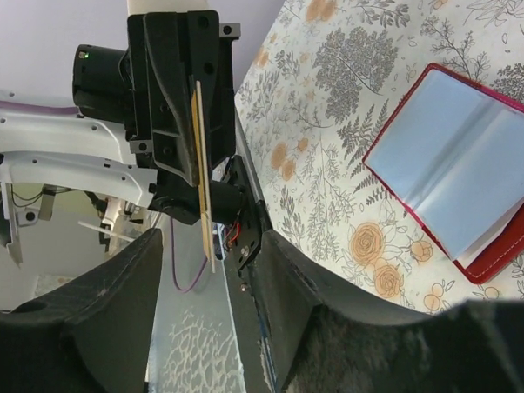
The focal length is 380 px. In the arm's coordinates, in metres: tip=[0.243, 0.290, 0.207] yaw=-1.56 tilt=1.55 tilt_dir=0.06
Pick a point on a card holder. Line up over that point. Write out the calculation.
Card holder: pixel (480, 196)
Where the gripper would land: (523, 306)
Gap right in the image ≈ 0.010 m (measured in the arm's xy plane; from this camera angle, the point appears left of the landing spot)
Gap up in the image ≈ 0.071 m
Image right, in the arm's axes = (cos(yaw), sin(yaw)) = (cos(-1.56), sin(-1.56)) = (0.011, -1.000)
Image up, in the arm's axes = (-sin(yaw), cos(yaw)) = (1.000, 0.011)
Move = gap right * image right + gap up * image up = 0.010 * (0.011, -1.000) + 0.071 * (1.000, 0.011) = (0.071, -0.009) m
Target = tip + move = (0.243, 0.290) + (0.071, -0.009) = (0.314, 0.281) m
Distance to move = sqrt(0.071^2 + (-0.009)^2) = 0.072 m
Lined up to begin with (within 0.02 m)? 0.072 >= 0.02, so no
